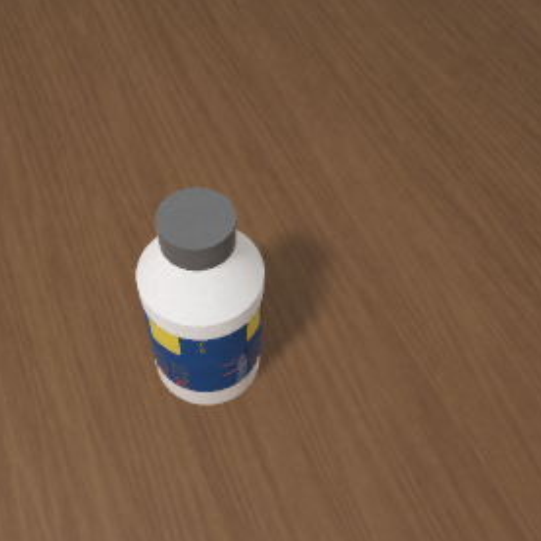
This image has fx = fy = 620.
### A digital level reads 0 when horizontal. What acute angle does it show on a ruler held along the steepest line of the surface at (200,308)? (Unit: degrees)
~58°

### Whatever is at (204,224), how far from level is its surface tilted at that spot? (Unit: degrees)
~0°

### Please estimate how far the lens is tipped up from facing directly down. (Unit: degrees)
~36°

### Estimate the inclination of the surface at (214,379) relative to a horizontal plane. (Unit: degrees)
~90°

